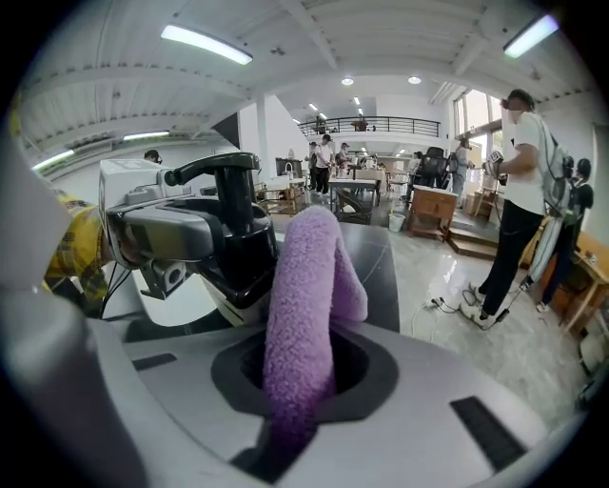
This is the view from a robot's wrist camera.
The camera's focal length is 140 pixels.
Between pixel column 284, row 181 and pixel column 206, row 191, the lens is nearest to pixel column 284, row 181.
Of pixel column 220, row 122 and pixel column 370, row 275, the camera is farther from pixel column 220, row 122.
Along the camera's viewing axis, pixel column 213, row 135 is 3.97 m out.
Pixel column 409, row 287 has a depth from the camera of 1.16 m.
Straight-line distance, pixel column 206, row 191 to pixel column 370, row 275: 4.54 m.
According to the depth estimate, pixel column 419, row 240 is 1.90 m from the camera.
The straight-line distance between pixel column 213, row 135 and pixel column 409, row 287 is 6.85 m.
